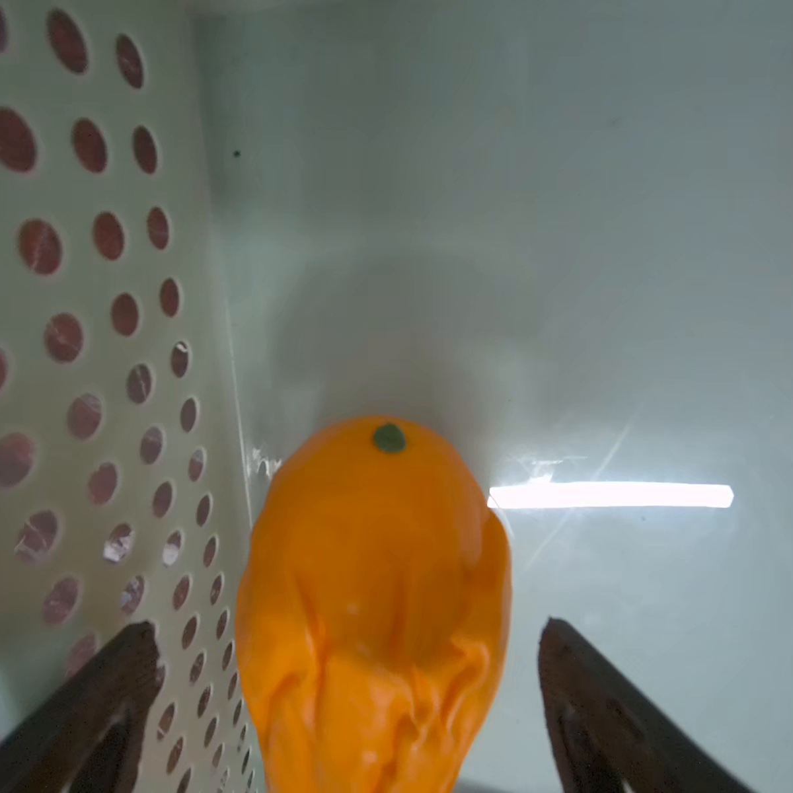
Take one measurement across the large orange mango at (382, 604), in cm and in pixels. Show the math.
Physical size ≈ 5.6 cm
Edge pixels: (238, 604), (509, 604)
Size in the image = 509 − 238 = 271 px
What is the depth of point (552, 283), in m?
0.102
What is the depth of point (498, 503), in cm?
12.9
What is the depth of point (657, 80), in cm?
8.4
